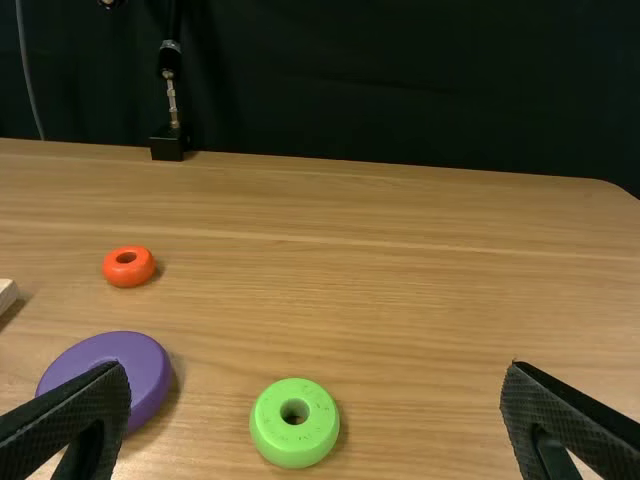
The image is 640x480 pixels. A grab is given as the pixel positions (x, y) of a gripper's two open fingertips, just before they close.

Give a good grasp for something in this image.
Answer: [[91, 282], [168, 264]]

